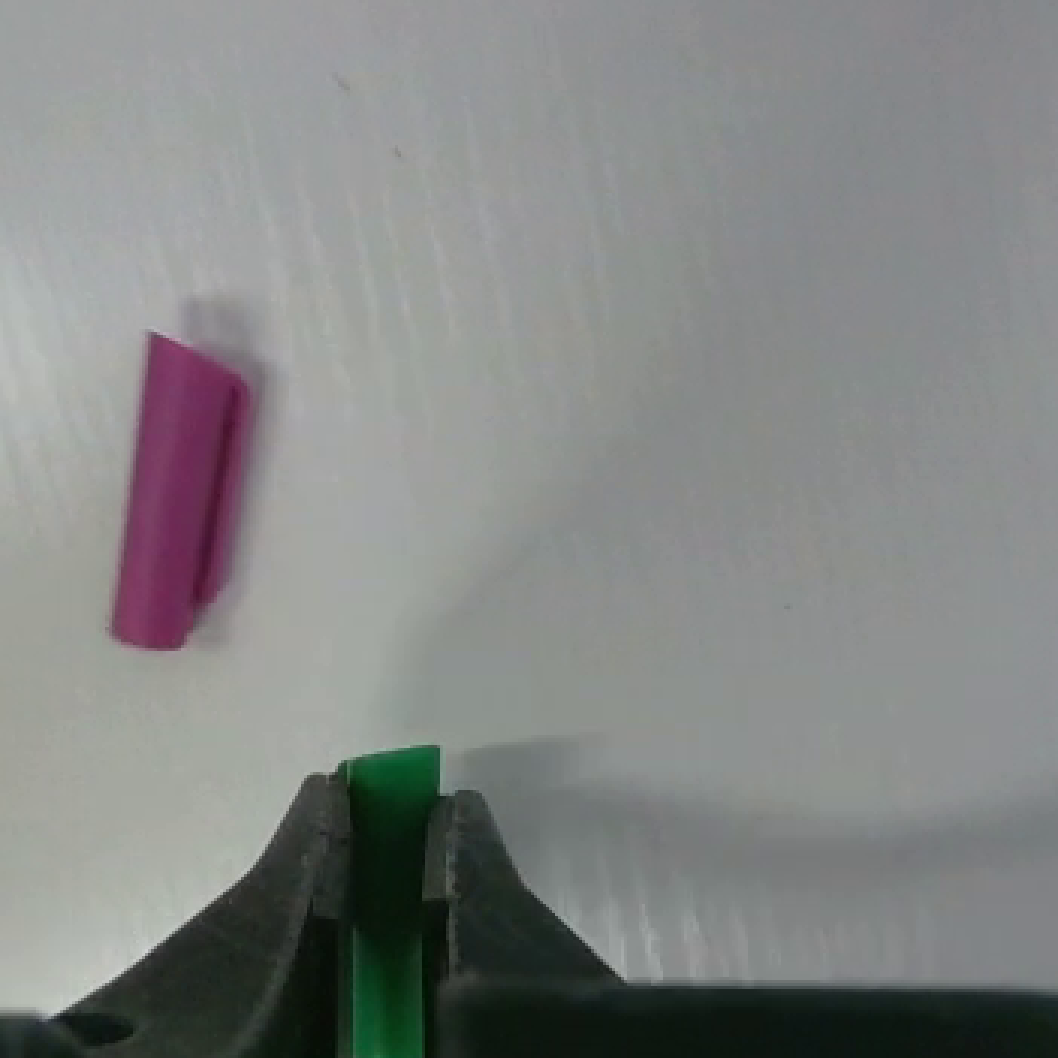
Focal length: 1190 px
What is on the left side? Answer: It is a purple-pink pen cap with a clip, lying on the surface.
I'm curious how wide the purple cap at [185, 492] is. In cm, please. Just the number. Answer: 1.5
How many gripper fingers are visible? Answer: Two fingers
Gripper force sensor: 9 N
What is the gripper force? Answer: 9 N
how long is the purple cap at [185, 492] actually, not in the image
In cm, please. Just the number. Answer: 4.1
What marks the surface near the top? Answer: It has faint, light streaks and a couple of tiny dark specks.
